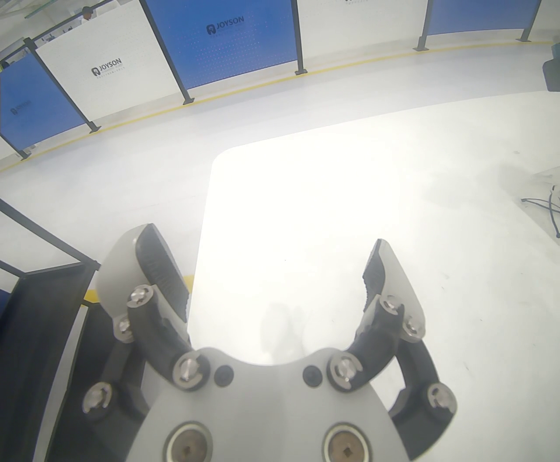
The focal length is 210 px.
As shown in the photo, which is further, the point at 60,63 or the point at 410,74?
the point at 60,63

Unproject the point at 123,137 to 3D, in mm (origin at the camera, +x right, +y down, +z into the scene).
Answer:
(-1963, -1225, 2658)

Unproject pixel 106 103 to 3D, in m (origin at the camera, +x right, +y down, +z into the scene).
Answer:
(-2.348, -1.808, 2.794)

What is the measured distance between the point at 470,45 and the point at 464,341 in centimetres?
386.1

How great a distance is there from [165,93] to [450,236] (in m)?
3.557

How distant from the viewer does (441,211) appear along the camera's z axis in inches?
10.75

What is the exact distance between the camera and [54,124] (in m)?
2.931

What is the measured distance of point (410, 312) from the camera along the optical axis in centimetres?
8.3

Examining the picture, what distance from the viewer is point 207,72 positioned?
101.14 inches

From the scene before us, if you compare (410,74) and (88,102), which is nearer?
(410,74)

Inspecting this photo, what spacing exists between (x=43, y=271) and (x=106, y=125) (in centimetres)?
339.7

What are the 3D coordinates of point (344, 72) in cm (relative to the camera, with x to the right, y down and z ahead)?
(83.6, -183.5, 234.9)

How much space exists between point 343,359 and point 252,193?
0.332 metres

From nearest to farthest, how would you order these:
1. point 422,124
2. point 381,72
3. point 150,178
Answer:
point 422,124 → point 150,178 → point 381,72

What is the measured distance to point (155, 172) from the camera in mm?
1977

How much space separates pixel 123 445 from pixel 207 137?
7.953ft

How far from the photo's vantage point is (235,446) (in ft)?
0.149

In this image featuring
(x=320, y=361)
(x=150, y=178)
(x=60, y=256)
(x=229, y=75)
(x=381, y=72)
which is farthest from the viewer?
(x=229, y=75)

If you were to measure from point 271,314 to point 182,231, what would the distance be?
136.6cm

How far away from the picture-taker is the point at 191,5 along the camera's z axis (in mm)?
2023

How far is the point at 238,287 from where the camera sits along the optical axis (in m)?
0.269

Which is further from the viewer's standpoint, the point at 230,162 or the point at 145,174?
the point at 145,174

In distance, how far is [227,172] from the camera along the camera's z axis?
42.5 centimetres
